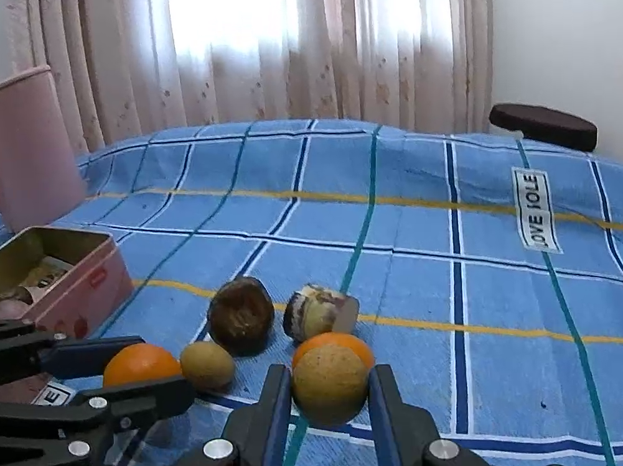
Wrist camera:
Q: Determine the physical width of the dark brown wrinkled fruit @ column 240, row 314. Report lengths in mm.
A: 38 mm
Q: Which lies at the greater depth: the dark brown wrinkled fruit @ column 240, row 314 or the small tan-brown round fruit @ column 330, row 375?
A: The dark brown wrinkled fruit
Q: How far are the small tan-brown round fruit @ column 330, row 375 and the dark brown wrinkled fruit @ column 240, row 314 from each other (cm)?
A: 10.9 cm
